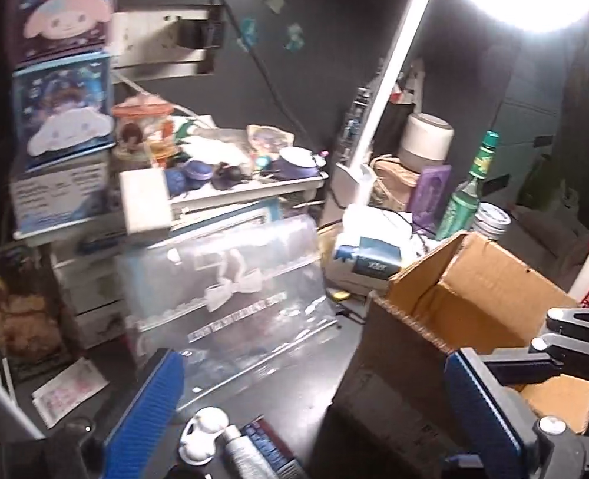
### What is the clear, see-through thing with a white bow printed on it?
It looks like a transparent plastic bag or pouch.

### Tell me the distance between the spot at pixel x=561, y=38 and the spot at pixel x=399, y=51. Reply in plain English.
The 3D distance between the spot at pixel x=561, y=38 and the spot at pixel x=399, y=51 comes to 61.8 inches.

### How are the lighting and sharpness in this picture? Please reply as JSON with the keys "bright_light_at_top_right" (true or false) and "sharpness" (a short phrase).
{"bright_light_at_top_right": true, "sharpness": "somewhat soft and grainy"}

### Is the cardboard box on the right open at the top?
Yes, its top is open and you can see inside it.

